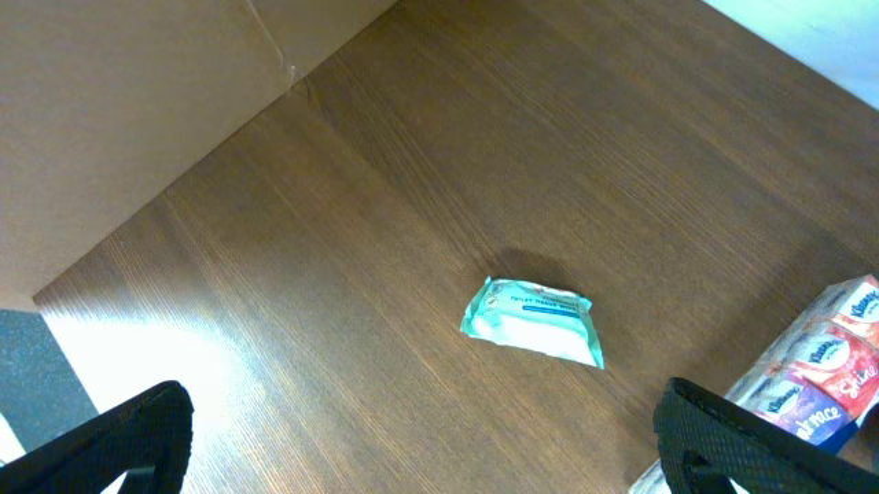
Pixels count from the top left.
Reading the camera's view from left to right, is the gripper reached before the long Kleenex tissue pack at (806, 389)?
Yes.

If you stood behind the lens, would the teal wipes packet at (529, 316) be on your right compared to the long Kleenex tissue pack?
No.

